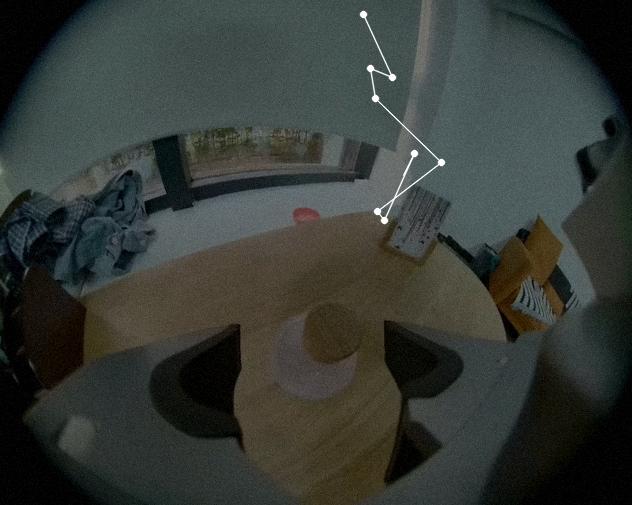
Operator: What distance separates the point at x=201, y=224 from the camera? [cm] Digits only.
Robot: 37
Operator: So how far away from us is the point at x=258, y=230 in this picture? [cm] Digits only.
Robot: 40
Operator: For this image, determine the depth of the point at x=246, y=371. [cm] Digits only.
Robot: 12
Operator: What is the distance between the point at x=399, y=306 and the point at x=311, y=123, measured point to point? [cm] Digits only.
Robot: 55
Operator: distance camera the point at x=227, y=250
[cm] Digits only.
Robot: 23
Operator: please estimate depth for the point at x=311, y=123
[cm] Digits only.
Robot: 40
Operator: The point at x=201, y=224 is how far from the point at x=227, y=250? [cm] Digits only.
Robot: 25
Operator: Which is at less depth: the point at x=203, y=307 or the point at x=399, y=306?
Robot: point at x=203, y=307
